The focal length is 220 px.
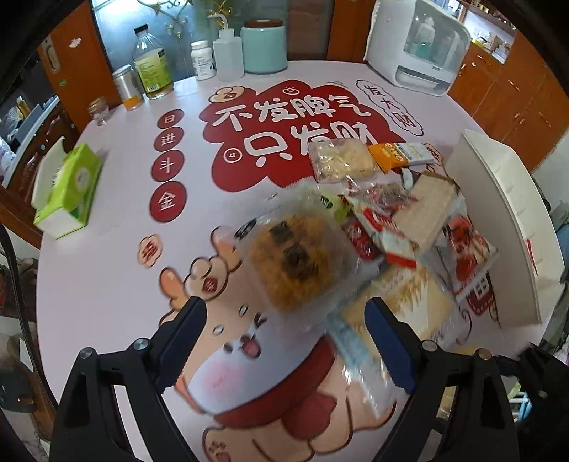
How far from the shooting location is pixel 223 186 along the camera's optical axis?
0.842ft

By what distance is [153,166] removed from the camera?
0.272m

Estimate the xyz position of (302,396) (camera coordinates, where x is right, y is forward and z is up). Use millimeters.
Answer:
(18, 167, -146)

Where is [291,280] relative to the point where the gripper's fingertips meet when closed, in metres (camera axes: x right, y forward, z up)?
(0.007, 0.041, 0.004)

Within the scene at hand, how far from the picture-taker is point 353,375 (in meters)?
0.167

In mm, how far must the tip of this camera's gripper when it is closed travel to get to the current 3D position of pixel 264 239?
64

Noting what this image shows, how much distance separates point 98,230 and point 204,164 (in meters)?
0.183

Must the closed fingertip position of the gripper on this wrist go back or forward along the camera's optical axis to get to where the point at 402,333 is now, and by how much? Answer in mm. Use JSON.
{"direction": "back", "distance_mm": 54}

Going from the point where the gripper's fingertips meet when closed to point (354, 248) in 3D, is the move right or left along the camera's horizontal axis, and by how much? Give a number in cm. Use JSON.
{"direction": "right", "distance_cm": 6.1}

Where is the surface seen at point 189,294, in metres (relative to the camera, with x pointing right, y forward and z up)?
(-0.094, 0.203, -0.055)

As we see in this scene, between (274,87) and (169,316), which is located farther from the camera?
(274,87)

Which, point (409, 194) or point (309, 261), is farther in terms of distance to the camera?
point (409, 194)

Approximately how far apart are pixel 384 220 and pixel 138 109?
20.90 inches

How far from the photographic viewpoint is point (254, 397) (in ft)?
0.542

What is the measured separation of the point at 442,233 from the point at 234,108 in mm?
371

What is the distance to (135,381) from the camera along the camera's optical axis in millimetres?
49

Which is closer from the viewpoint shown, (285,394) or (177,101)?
(285,394)

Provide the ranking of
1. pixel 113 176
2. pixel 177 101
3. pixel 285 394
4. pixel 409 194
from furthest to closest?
1. pixel 177 101
2. pixel 113 176
3. pixel 409 194
4. pixel 285 394

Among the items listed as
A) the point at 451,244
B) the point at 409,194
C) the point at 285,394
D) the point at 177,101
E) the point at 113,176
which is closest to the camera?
the point at 285,394

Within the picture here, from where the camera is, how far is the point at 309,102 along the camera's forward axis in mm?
343

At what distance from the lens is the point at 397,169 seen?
27.7cm

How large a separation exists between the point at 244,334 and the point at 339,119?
0.351 m

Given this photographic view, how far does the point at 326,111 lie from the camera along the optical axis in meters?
0.333

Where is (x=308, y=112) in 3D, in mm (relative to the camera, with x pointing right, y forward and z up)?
(45, 328, 221)

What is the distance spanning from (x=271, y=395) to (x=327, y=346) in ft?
0.237

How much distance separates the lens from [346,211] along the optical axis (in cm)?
22.3

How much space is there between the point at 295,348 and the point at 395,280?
0.112 metres
